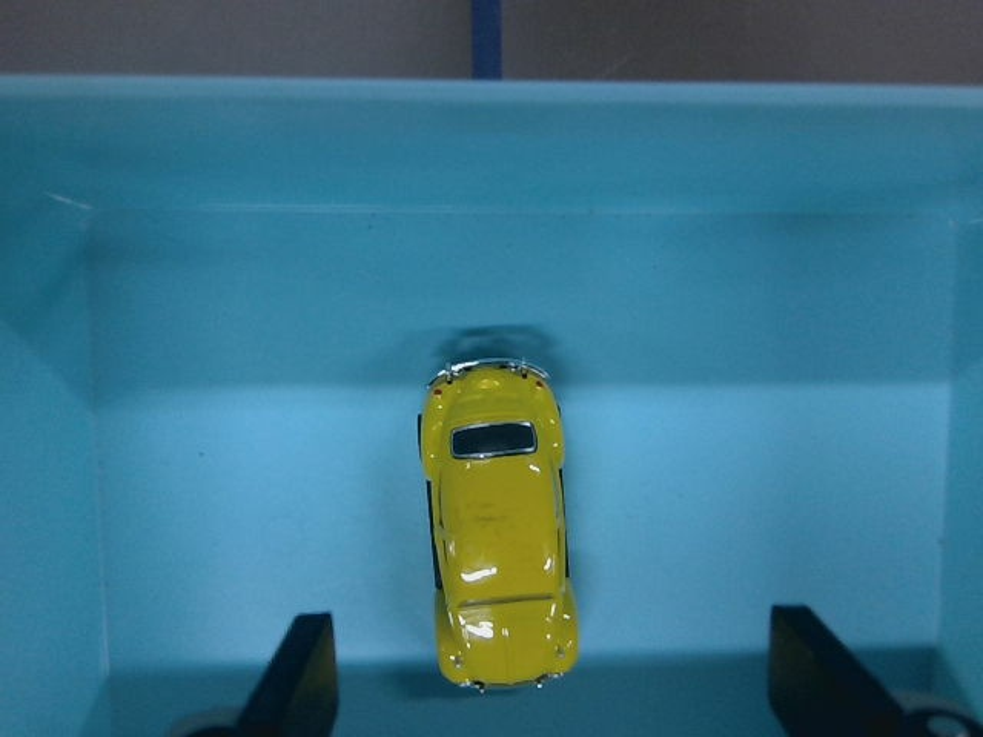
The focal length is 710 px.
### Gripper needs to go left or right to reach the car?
left

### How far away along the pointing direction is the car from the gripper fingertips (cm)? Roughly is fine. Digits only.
5

